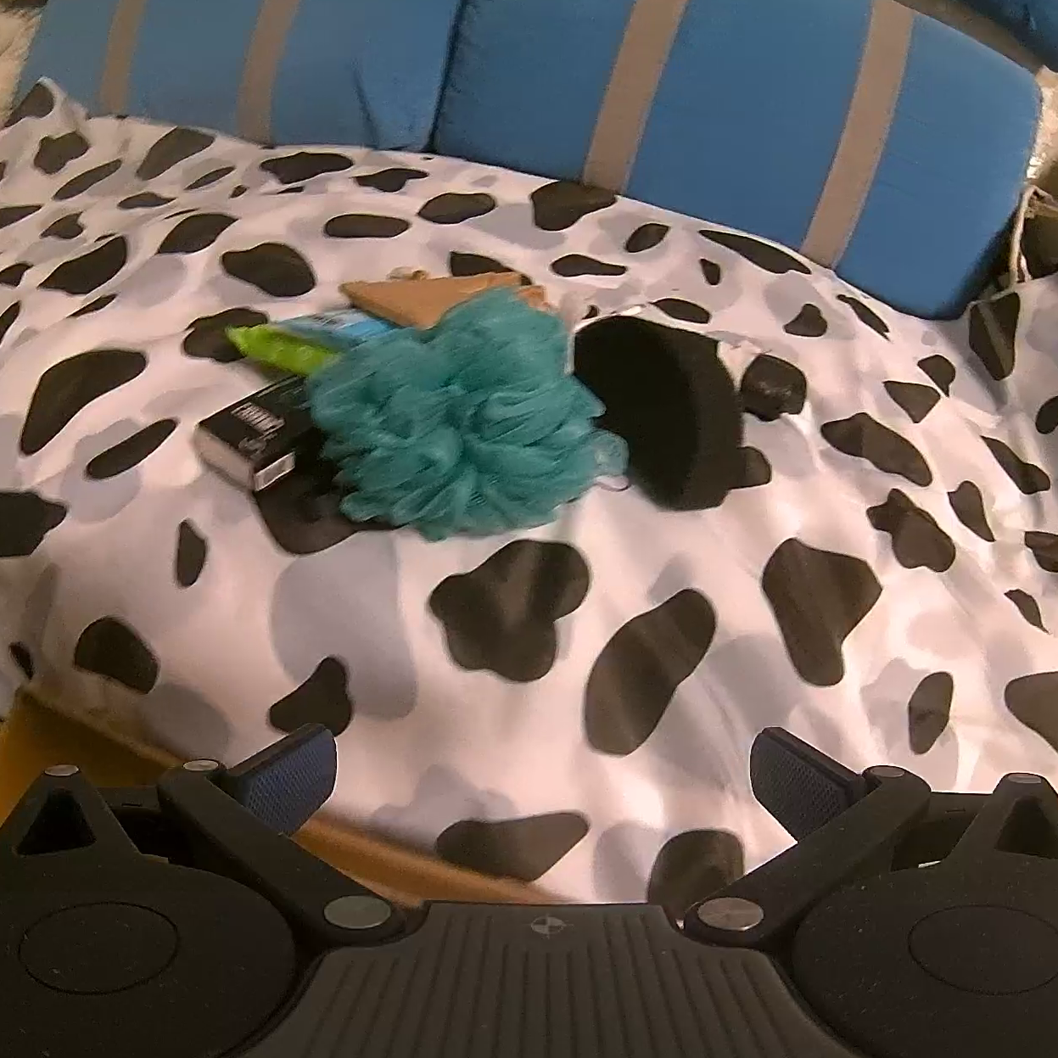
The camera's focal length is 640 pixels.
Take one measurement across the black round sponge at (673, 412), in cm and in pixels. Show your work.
True span ≈ 11.0 cm
Edge pixels: (625, 316), (719, 504)
Apparent span = √((719 - 625)² + (504 - 316)²) = 210 px
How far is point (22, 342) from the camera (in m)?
0.321
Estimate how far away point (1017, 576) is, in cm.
35.1
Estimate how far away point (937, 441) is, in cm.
41.0
